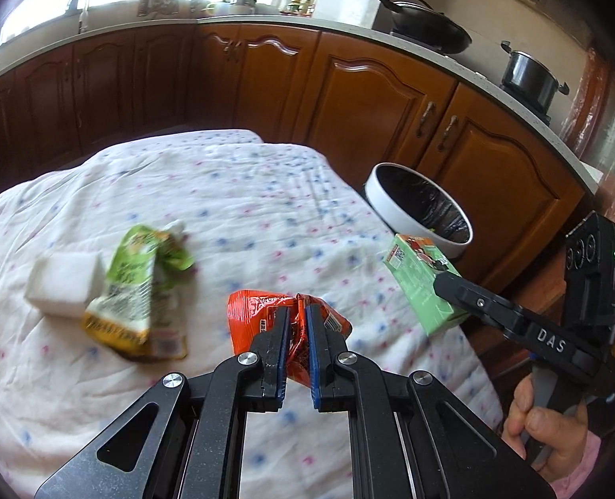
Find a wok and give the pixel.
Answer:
(431, 27)

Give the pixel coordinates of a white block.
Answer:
(63, 285)

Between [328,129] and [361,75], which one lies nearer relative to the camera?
[361,75]

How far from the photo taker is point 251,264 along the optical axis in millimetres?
218

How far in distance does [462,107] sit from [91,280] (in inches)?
29.03

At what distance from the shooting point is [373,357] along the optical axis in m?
0.186

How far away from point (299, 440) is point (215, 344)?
0.092 meters

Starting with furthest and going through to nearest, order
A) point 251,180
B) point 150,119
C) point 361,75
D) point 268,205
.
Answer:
point 150,119 > point 361,75 > point 251,180 > point 268,205

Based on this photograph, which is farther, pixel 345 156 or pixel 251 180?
pixel 345 156

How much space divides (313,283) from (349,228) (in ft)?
0.327

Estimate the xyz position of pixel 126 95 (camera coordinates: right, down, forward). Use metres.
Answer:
(-0.953, -0.830, 0.843)

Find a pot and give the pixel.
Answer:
[532,78]

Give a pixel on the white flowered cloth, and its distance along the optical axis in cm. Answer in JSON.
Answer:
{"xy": [248, 210], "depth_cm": 26.3}

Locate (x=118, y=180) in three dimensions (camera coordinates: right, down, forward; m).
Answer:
(-0.243, -0.090, 0.238)

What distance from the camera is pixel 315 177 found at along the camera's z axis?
0.346 meters

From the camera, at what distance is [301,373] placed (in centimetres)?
10.3

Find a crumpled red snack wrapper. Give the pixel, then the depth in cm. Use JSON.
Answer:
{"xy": [253, 314], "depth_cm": 11.2}

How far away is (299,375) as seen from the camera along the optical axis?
0.103 meters

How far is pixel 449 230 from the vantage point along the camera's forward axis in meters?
0.396

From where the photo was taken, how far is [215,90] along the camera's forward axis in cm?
97.6

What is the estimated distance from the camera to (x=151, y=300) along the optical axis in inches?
5.45

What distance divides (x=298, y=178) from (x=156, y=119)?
4.428ft
